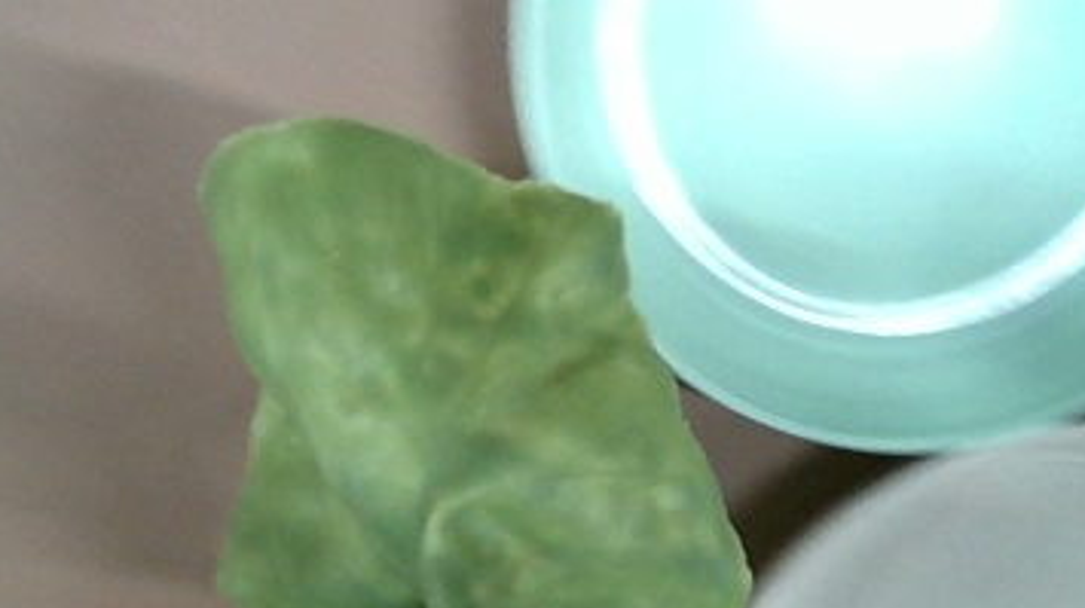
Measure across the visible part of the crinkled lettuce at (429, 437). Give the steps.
Physical size ≈ 6.0 cm
Edge pixels: (252, 445), (686, 427)
Size in pixels = sqrt((686 - 252)^2 + (445 - 427)^2) = 434 px
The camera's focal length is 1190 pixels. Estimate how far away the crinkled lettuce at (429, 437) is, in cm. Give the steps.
Depth = focal length * physical size / size in pixels = 1190 * 6.0 / 434 = 16.5 cm
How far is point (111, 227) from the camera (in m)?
0.271
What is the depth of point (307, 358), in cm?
15.6
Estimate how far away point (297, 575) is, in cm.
16.6
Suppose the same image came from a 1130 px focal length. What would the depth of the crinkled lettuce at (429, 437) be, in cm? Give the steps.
Depth = focal length * physical size / size in pixels = 1130 * 6.0 / 434 = 15.6 cm
